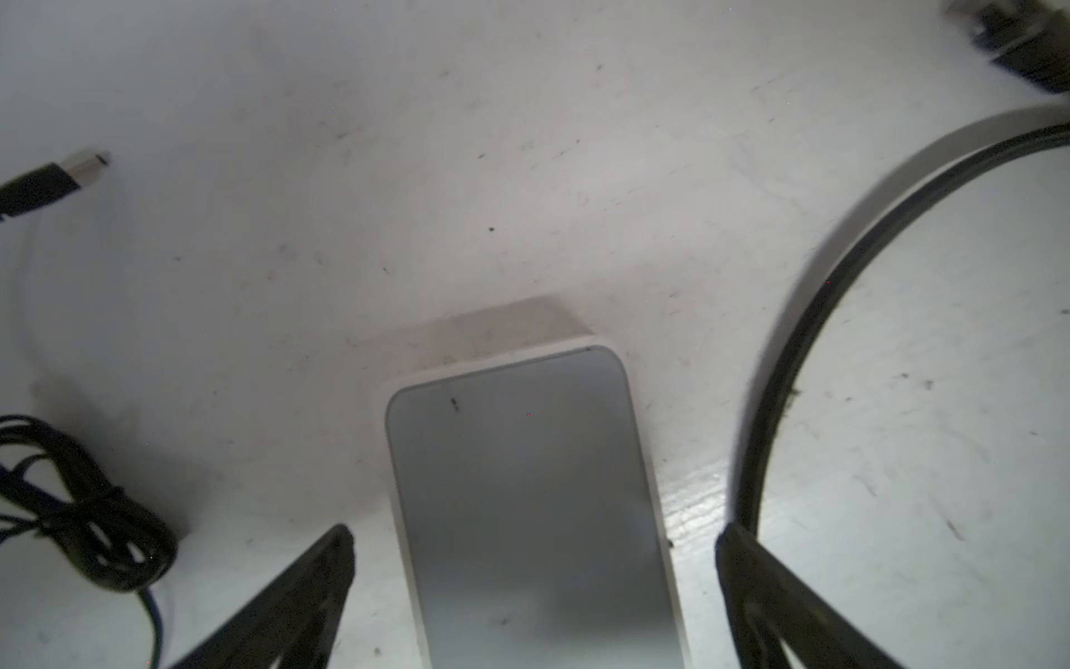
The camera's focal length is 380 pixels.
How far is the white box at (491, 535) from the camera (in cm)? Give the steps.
Real span ≈ 6.8 cm
Edge pixels: (402, 554), (657, 502)
Span in the image = √((657 - 402)² + (554 - 502)²) = 260 px
Depth = focal length · real span / span in the image = 380 · 6.8 / 260 = 9.9 cm
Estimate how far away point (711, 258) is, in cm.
12.1
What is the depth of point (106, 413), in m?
0.121
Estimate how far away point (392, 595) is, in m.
0.121
